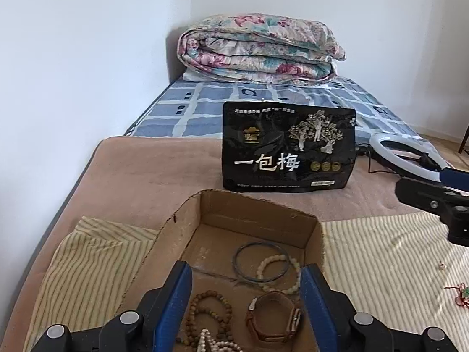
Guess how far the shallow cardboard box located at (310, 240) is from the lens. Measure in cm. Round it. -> 33 cm
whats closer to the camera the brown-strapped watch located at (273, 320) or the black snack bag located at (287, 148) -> The brown-strapped watch
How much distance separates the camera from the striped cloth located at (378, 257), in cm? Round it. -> 35 cm
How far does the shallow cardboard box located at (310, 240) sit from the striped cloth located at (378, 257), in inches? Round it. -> 5 in
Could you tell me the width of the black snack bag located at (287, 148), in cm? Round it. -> 15 cm
